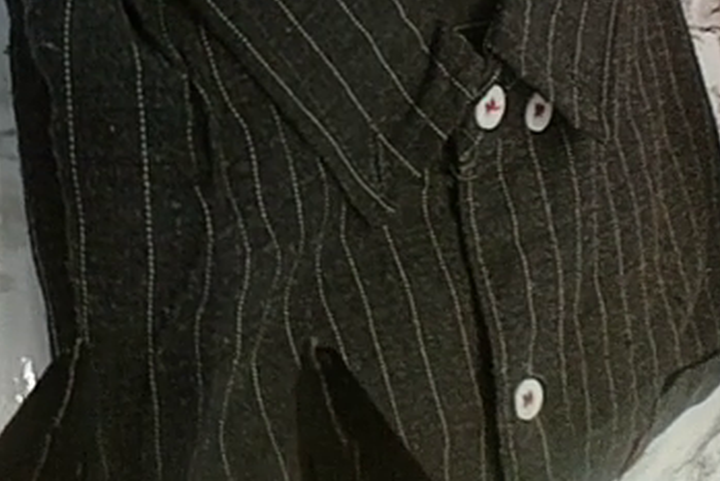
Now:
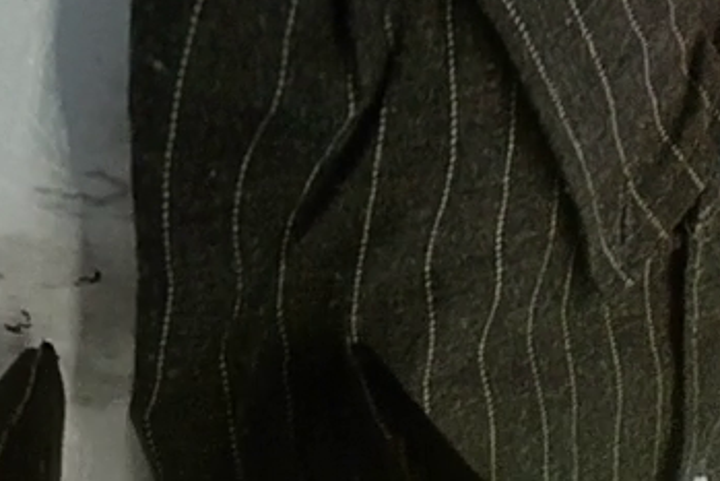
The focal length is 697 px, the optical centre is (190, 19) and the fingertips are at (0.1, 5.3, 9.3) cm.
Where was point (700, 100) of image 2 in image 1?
[438, 70]
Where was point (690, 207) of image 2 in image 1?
[442, 152]
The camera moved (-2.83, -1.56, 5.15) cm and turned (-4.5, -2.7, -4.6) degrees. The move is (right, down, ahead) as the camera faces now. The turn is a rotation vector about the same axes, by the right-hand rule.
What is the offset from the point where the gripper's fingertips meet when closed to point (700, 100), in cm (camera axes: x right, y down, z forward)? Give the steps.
Match in image 1: (438, 70)
Lens distortion: too large to triangulate
Estimated depth ≈ 10.5 cm
Right of the camera ≈ 9.5 cm
Down from the camera ≈ 1.5 cm
From the fingertips = (right, down, depth) - fingertips = (9.5, 1.5, 10.5) - (0.1, 5.3, 9.3) = (9.4, -3.8, 1.2) cm
If I closed now, would that point be between the fingertips? no
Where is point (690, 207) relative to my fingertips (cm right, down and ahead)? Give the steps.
Match in image 1: (442, 152)
Lens distortion: too large to triangulate
Estimated depth ≈ 10.7 cm
Right of the camera ≈ 9.6 cm
Down from the camera ≈ 3.6 cm
From the fingertips = (right, down, depth) - fingertips = (9.6, 3.6, 10.7) - (0.1, 5.3, 9.3) = (9.5, -1.7, 1.4) cm
If I closed now, would that point be between the fingertips? no
